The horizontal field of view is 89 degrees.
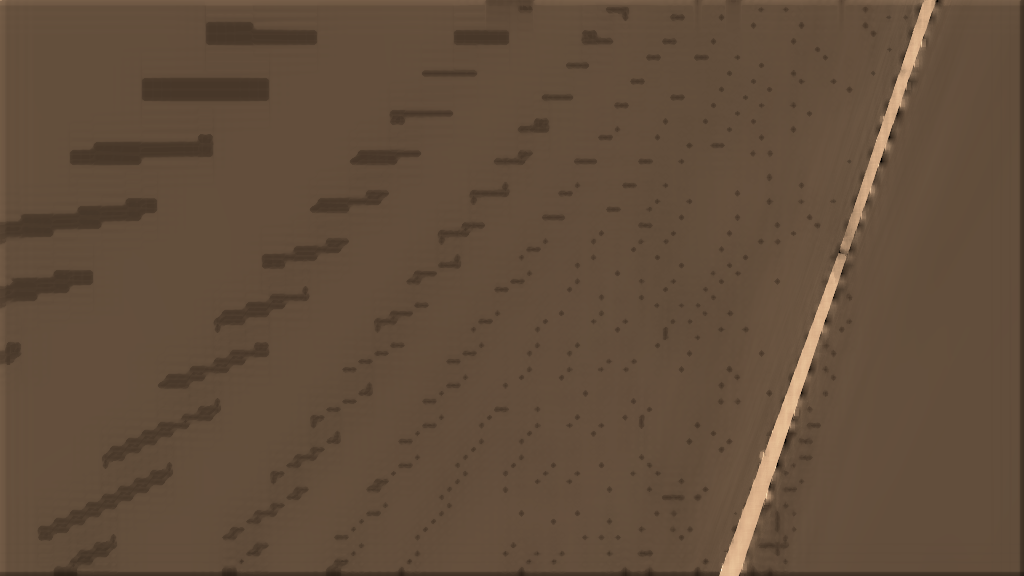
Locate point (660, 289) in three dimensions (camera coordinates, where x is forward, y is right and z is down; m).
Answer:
(0.138, 0.039, 0.000)

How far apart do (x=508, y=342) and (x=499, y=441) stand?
0.059 feet

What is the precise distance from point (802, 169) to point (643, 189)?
278mm

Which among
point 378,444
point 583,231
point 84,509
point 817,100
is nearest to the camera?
point 84,509

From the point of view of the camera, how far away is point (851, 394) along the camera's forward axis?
15.3 cm

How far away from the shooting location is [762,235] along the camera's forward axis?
26.6 cm

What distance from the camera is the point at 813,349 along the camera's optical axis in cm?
249.1

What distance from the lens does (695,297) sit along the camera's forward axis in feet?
0.578

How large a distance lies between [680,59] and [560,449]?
0.267 ft

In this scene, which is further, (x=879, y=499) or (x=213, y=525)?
(x=879, y=499)

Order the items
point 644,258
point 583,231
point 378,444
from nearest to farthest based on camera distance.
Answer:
point 378,444, point 583,231, point 644,258

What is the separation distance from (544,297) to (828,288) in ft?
11.042

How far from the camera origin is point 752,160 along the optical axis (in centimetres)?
19.0

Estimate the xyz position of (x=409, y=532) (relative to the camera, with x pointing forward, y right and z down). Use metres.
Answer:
(0.070, -0.014, 0.032)

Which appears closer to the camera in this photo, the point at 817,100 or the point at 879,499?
the point at 879,499

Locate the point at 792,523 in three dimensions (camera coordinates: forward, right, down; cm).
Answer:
(20.8, 11.1, 9.3)

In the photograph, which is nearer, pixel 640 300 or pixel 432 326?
pixel 432 326

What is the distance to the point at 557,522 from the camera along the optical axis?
0.400 feet

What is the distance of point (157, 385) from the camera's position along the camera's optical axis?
37 mm

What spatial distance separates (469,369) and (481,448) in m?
0.016

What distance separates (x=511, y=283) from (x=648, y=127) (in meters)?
0.047

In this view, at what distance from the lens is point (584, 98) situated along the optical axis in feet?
0.248

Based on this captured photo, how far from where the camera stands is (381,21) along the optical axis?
4.4 cm
